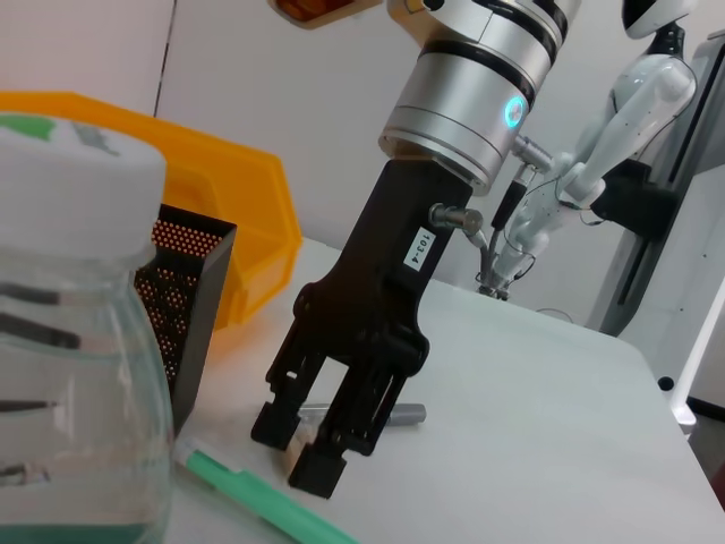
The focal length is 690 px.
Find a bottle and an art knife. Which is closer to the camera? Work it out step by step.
Bottle: at (68, 339), depth ≈ 11.9 cm
Art knife: at (262, 498), depth ≈ 31.4 cm
Comparison: 11.9 < 31.4
Answer: bottle
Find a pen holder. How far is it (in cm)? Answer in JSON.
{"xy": [187, 295], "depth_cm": 30.2}
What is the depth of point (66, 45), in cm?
62.0
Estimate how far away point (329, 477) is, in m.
0.34
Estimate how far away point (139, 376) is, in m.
0.13
